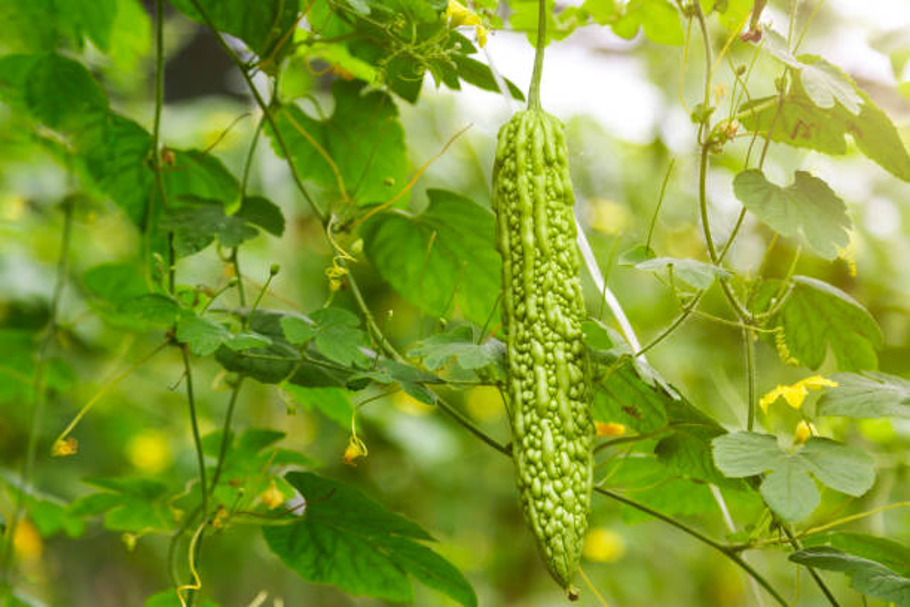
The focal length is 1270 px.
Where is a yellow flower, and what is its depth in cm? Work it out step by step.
Location: (796, 392)
Edge pixels: (759, 403), (834, 381)
Span in the image = √((834 − 759)² + (403 − 381)²) = 78 px
Physical span ≈ 4.1 cm
Distance = focal length × physical span ÷ span in the image = 1270 × 4.1 ÷ 78 = 66.8 cm
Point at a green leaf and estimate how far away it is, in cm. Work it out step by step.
Location: (794, 469)
Edge pixels: (714, 457), (873, 481)
Span in the image = √((873 − 714)² + (481 − 457)²) = 161 px
Physical span ≈ 7.5 cm
Distance = focal length × physical span ÷ span in the image = 1270 × 7.5 ÷ 161 = 59.2 cm
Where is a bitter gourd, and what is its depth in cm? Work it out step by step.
Location: (543, 335)
Edge pixels: (525, 112), (561, 585)
Span in the image = √((561 − 525)² + (585 − 112)²) = 474 px
Physical span ≈ 22.9 cm
Distance = focal length × physical span ÷ span in the image = 1270 × 22.9 ÷ 474 = 61.4 cm
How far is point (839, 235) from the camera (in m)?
0.644
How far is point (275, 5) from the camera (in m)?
0.779
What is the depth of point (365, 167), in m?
0.842
